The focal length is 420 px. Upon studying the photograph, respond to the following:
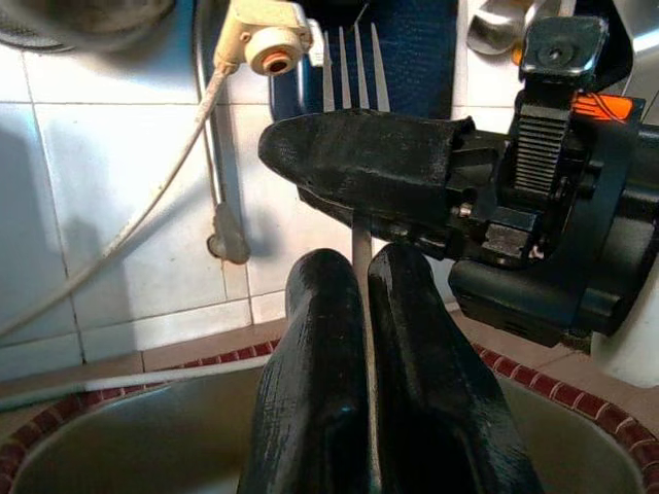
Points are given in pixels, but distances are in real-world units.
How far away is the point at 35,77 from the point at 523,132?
461 mm

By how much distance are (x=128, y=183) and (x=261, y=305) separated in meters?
0.206

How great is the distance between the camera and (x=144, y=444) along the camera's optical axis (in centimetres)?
38.3

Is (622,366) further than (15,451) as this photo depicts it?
No

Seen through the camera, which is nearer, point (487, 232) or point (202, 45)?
point (487, 232)

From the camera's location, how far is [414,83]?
0.491 m

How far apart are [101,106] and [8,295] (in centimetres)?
20.7

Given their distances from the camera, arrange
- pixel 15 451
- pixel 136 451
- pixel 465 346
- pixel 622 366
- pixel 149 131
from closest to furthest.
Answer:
pixel 465 346 < pixel 622 366 < pixel 15 451 < pixel 136 451 < pixel 149 131

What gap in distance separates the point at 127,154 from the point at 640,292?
1.500ft

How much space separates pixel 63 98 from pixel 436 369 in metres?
0.473

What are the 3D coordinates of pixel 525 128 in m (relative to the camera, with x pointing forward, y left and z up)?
(0.097, -0.046, 0.030)

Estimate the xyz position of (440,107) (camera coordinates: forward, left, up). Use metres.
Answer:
(0.520, -0.139, 0.183)

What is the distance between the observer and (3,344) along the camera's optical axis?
0.402 meters

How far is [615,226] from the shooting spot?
0.315ft

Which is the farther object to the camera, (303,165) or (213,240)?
(213,240)

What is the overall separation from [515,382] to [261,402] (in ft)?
1.208

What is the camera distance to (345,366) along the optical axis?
0.200 ft

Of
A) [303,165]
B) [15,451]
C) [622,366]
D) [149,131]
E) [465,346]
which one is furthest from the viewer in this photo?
[149,131]

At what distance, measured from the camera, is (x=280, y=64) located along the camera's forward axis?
11.76 inches

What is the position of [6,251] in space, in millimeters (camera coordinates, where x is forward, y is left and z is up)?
(396, 312, 1)

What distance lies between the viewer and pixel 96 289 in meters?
0.432

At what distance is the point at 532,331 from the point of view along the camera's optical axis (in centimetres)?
11.6

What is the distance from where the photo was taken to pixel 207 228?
1.571 ft
